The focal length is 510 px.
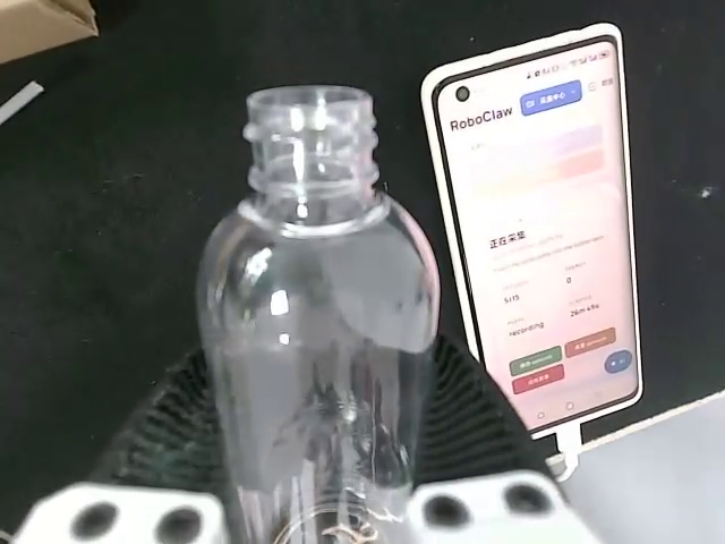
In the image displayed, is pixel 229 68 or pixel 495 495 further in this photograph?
pixel 229 68

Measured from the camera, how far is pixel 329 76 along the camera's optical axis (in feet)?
0.57

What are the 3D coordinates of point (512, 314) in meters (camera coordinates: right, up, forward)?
(0.064, -0.019, 0.209)

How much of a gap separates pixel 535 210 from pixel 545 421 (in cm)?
9.7

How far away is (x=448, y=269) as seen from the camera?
8.04 inches

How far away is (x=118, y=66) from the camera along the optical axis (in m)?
0.16

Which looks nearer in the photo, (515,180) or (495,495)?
(495,495)

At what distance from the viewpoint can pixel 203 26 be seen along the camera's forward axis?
0.16m

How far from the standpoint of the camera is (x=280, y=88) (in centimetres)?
17.2

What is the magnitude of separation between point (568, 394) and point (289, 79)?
174 millimetres

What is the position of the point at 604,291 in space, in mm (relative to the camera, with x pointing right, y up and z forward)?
(102, -10, 211)

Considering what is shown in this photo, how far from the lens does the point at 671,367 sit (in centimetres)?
23.4

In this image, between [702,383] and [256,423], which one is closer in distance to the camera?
[256,423]

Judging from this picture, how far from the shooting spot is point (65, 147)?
167 mm

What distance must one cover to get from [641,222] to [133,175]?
0.20 metres

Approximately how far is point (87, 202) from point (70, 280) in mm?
29

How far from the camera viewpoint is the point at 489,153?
0.19 m
